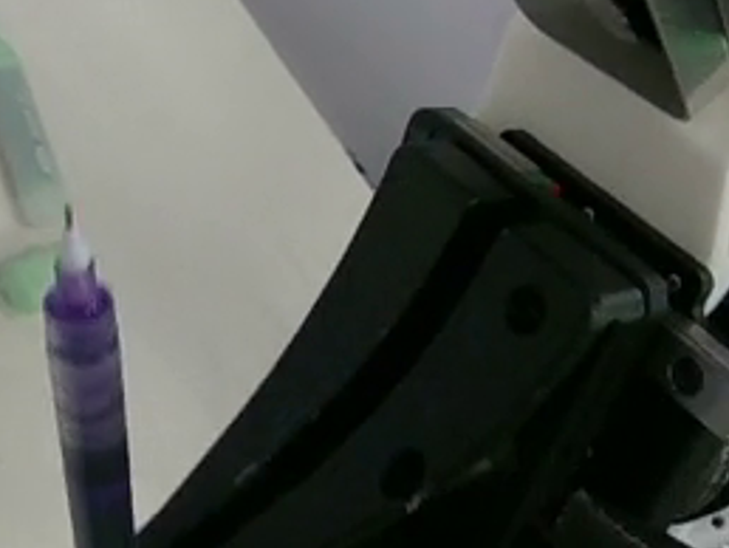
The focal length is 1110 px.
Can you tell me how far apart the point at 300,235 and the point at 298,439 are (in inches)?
18.25

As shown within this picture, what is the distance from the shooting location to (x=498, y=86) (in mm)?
205

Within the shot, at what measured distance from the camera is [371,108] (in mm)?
779

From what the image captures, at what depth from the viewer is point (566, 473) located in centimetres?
18.5

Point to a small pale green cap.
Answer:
(26, 281)

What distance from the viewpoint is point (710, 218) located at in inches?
6.97

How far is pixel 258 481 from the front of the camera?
0.190 m

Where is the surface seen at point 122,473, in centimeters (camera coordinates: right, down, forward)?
(-3.5, 2.8, 15.4)

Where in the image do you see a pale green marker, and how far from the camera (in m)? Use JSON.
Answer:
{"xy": [9, 125], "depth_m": 0.488}

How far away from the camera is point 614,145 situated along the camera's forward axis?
188 millimetres

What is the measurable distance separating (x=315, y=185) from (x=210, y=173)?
0.095m

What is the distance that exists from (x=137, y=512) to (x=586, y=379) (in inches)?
13.44

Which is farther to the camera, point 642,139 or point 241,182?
point 241,182

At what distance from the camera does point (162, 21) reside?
61.8 centimetres

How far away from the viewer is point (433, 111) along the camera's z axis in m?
0.202

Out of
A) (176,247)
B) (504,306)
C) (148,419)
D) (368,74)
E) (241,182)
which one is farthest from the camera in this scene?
(368,74)

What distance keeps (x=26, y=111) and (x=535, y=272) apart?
37.4cm

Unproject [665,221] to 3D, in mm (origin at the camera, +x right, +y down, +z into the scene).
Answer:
(47, -8, 184)

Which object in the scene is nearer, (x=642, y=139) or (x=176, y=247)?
(x=642, y=139)
